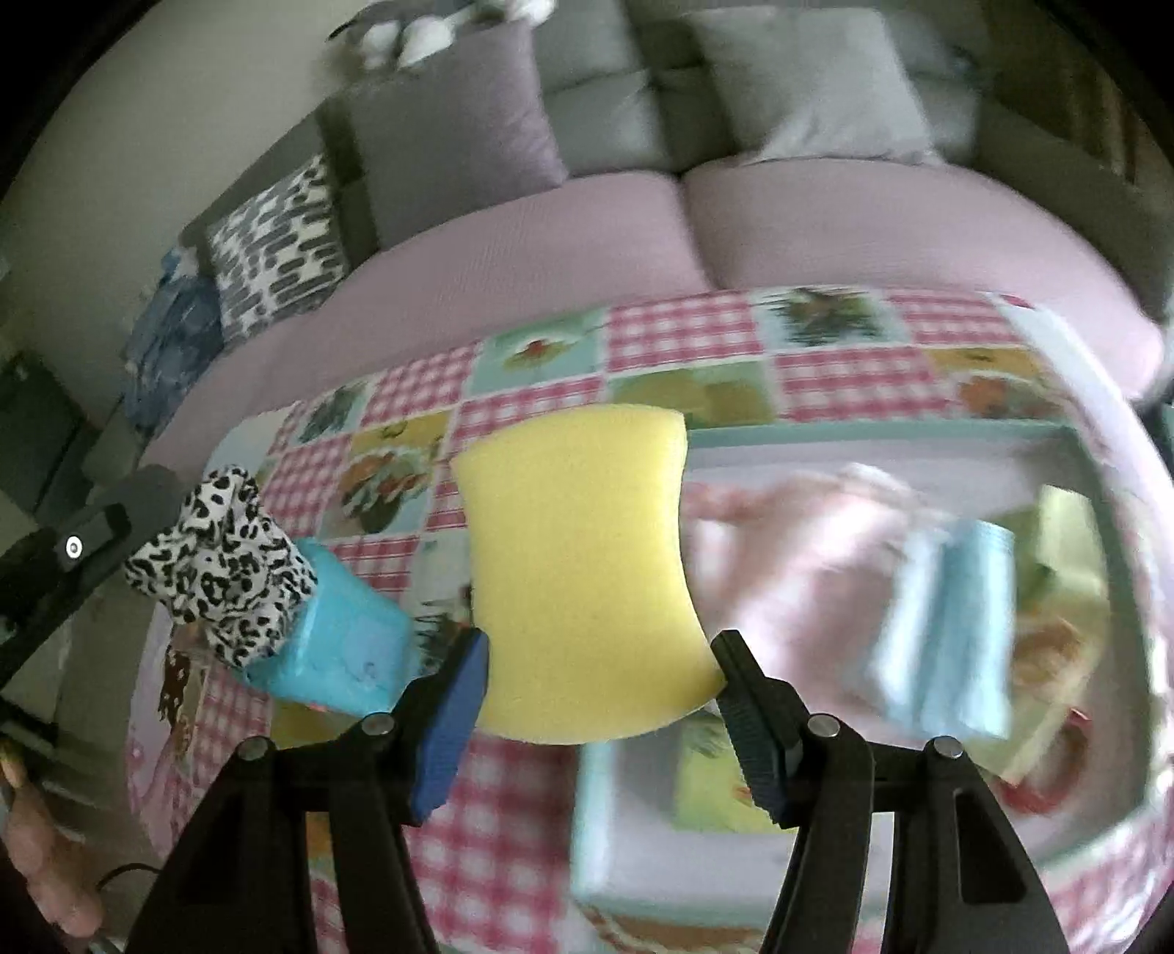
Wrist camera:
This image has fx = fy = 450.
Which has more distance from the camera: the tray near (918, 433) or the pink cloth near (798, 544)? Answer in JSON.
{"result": "tray"}

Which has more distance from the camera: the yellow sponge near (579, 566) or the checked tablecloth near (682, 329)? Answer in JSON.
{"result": "checked tablecloth"}

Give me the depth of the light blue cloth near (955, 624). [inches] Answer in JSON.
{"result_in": 5.0}

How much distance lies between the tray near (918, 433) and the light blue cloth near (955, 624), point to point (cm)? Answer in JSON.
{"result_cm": 12.3}

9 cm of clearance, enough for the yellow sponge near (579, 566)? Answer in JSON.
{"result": true}

